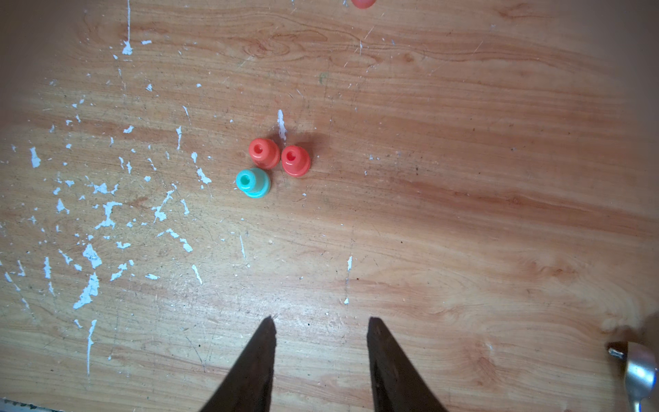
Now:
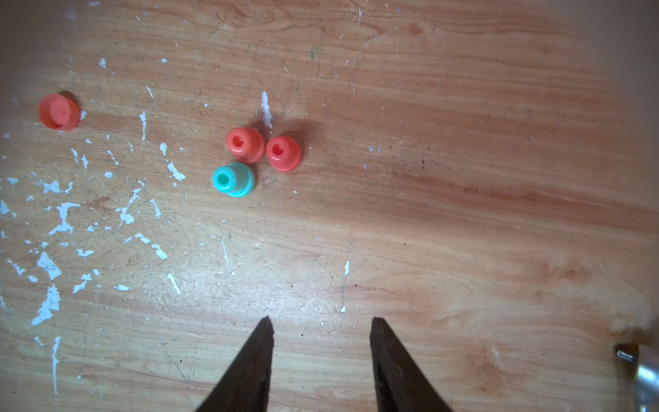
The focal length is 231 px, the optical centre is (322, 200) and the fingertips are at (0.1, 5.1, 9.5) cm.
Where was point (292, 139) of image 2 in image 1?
[303, 148]
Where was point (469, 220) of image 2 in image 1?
[460, 221]
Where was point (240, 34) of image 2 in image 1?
[261, 64]
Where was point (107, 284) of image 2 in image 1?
[140, 273]
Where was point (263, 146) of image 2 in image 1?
[278, 154]
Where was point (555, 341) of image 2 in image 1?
[547, 337]
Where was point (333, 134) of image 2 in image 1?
[338, 145]
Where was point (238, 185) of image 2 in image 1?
[257, 187]
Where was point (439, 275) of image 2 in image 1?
[434, 271]
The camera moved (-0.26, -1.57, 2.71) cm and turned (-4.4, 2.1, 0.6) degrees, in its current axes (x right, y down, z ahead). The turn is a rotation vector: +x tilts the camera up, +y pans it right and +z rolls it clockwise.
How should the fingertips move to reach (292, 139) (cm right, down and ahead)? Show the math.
In image 1: (303, 148)
Lens distortion: small
Without the rotation = (303, 148) rotated by (4.4, -2.1, -0.6) degrees = (293, 129)
Parallax in y = 129 - 139 = -10 px
Pixels from centre = 129 - 200 = -71 px
Depth = (focal length * move down - pixels from centre * move ahead) / parallax = (231 * (-1.57) - (-71) * 2.71) / (-10) = (-362.67 - (-192.41)) / (-10) = -170.26 / (-10) = 17.0 cm
Right of the camera: about -2.2 cm
Down from the camera: about -4.2 cm
Offset = (right, down, depth) - fingertips = (-2.2, -4.2, 17.0) - (0.1, 5.1, 9.5) = (-2.3, -9.3, 7.5) cm
Would closing now pinch that exact spot? no
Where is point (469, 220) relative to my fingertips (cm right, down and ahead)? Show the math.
In image 1: (460, 221)
Lens distortion: small
Without the rotation = (460, 221) rotated by (4.4, -2.1, -0.6) degrees = (448, 202)
Parallax in x = 448 - 469 = -21 px
Pixels from centre = 448 - 322 = 126 px
Depth = (focal length * move right - pixels from centre * move ahead) / parallax = (231 * (-0.26) - 126 * 2.71) / (-21) = (-60.06 - 341.46) / (-21) = -401.52 / (-21) = 19.1 cm
Right of the camera: about 12.1 cm
Down from the camera: about 1.5 cm
Offset = (right, down, depth) - fingertips = (12.1, 1.5, 19.1) - (0.1, 5.1, 9.5) = (12.0, -3.6, 9.6) cm
Would closing now pinch that exact spot? no
